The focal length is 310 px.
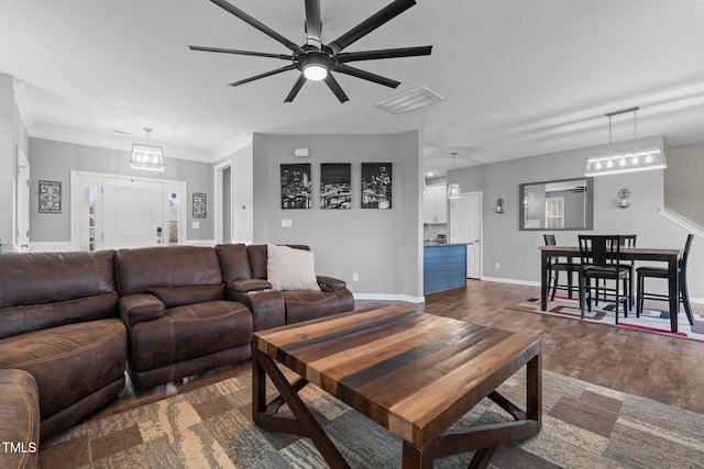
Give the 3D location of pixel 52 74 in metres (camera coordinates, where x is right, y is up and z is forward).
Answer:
(-3.02, 1.62, 3.12)

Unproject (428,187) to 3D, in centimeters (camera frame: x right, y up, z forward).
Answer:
(205, 127, 828)

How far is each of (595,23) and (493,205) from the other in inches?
186

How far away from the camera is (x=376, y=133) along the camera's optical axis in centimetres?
487

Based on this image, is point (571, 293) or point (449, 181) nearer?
point (571, 293)

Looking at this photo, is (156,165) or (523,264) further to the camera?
(523,264)

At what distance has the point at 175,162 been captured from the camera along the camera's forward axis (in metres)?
5.93

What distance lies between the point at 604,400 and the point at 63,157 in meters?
7.08

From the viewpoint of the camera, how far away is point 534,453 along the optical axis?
4.69 feet

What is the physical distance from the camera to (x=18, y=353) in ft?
4.70

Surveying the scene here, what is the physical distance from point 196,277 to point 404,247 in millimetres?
3013

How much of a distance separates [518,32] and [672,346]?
308cm

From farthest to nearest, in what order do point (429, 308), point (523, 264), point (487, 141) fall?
point (523, 264) > point (487, 141) > point (429, 308)

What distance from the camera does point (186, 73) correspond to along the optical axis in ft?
10.1

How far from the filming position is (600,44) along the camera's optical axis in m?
2.55

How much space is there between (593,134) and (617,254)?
2.40 metres

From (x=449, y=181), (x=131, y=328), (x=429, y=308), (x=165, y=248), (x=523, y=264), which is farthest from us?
(x=449, y=181)

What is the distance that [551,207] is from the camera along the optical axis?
596 cm

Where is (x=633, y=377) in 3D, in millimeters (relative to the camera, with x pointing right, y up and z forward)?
(1993, -1014, 2191)

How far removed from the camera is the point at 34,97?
3.64m

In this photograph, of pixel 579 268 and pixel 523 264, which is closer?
pixel 579 268

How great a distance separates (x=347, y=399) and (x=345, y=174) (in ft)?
13.5

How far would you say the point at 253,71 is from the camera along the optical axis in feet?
10.1
